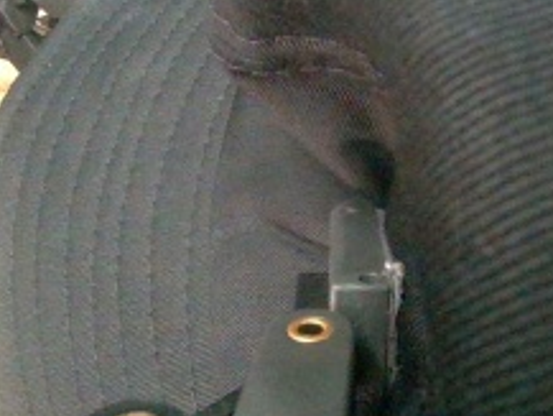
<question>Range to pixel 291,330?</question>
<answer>approx. 7.9 cm</answer>
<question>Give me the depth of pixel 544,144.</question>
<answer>approx. 5.5 cm</answer>
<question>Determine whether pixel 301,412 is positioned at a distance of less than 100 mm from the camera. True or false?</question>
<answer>true</answer>
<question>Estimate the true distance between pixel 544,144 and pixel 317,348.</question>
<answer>approx. 3.9 cm</answer>
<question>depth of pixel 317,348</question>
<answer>approx. 7.5 cm</answer>
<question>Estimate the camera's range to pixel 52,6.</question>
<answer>approx. 41.1 cm</answer>
